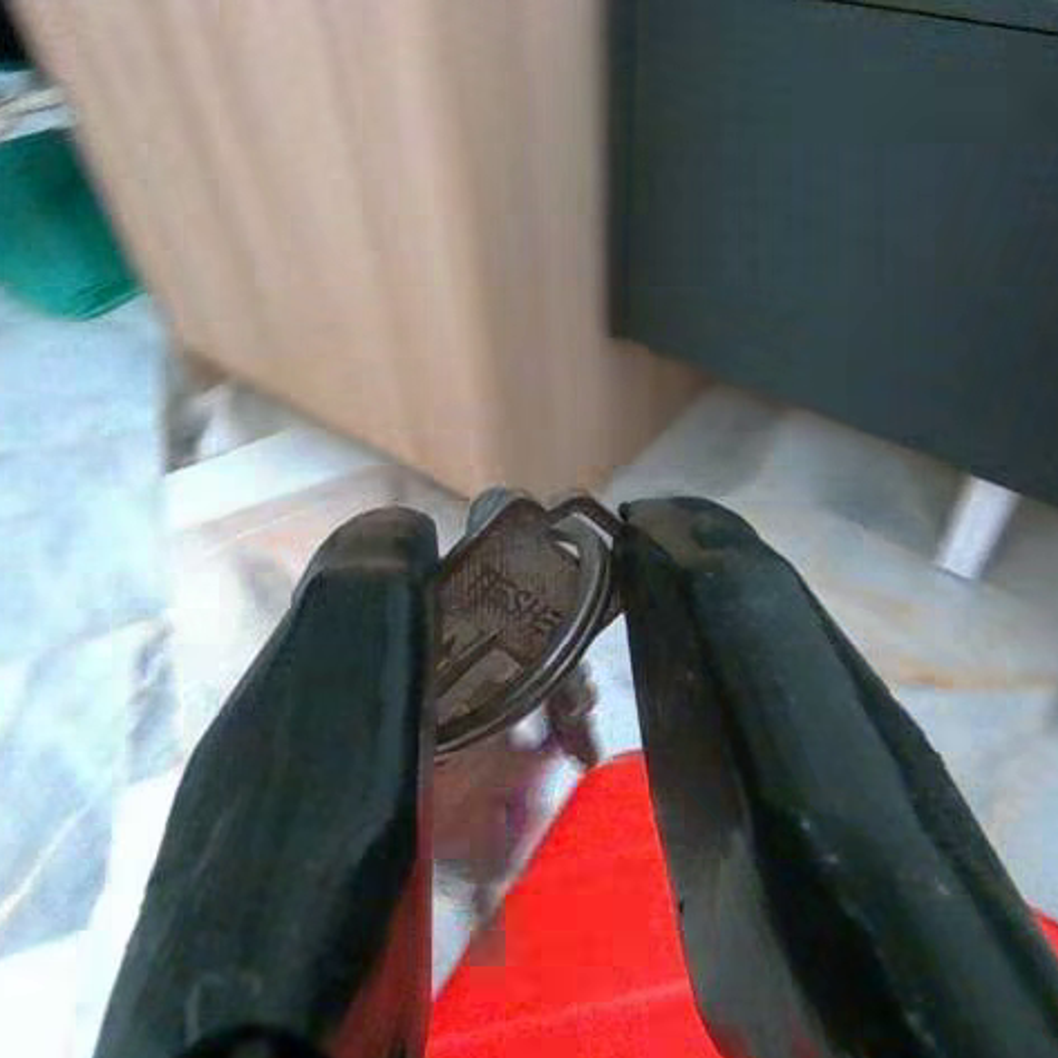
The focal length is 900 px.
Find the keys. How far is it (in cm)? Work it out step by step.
Pixel: (511, 622)
Edge pixels: (519, 718), (530, 497)
Span in pixels = √((530 − 519)² + (718 − 497)²) = 221 px
Physical span ≈ 2.6 cm
Distance = focal length × physical span / span in pixels = 900 × 2.6 / 221 = 10.6 cm
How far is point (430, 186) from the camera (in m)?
0.652
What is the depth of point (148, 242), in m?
1.015
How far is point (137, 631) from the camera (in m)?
0.956
